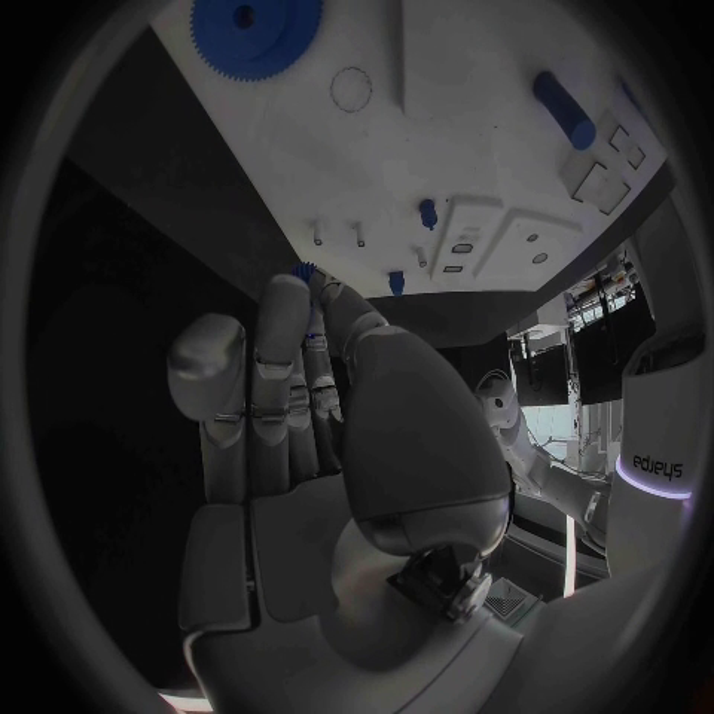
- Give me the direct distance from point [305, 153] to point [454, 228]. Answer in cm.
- About 14.1 cm
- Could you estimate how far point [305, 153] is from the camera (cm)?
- About 10.8 cm
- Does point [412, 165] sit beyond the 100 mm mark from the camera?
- Yes
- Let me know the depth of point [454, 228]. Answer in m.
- About 0.163 m
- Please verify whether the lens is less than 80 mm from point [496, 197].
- No
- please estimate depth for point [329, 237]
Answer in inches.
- About 7.4 in
